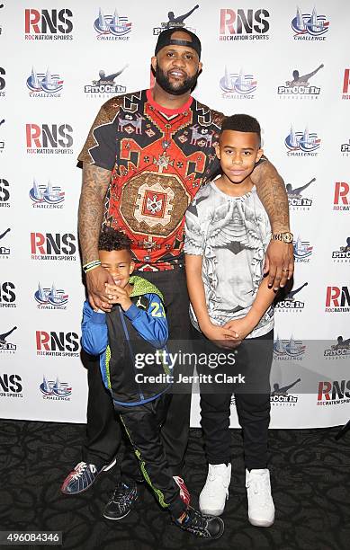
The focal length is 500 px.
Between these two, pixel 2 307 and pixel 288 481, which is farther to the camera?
pixel 2 307

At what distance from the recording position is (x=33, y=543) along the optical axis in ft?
8.16

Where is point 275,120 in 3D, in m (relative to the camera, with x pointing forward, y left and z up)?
(3.12, -0.63, 0.97)

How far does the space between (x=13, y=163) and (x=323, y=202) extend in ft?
6.70

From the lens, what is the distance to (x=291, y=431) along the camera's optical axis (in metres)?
3.58

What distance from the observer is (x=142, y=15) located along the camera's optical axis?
2.99 meters

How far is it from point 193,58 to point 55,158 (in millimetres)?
1199

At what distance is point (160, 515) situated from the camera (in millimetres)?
2701

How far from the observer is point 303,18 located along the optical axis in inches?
117

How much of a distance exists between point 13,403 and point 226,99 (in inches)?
103

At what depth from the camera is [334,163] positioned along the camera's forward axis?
3.18m

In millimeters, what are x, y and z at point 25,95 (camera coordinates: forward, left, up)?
(3143, 942, 1132)

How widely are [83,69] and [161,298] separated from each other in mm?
1644

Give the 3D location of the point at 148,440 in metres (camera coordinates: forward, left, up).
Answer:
(2.34, 0.12, -0.78)

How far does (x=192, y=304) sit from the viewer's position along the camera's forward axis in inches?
96.3

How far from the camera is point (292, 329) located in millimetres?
3471

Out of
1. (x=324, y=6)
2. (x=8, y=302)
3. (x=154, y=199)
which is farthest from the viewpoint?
(x=8, y=302)

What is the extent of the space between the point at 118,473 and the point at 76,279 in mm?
1294

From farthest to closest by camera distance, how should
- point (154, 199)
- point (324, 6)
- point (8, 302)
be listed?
point (8, 302), point (324, 6), point (154, 199)

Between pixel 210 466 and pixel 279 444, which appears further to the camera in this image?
pixel 279 444

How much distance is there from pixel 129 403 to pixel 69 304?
134cm

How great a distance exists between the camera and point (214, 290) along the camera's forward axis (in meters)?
2.42

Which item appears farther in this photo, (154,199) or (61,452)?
(61,452)
